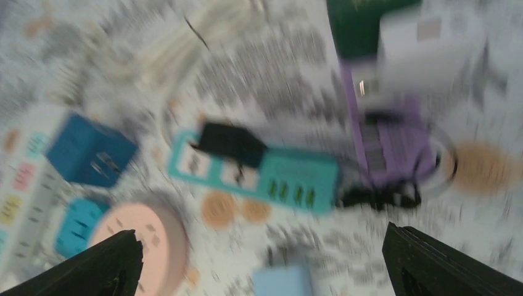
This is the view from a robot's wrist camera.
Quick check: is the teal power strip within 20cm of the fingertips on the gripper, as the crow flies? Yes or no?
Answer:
Yes
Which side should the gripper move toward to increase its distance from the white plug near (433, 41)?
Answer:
left
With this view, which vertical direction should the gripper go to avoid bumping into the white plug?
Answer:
down
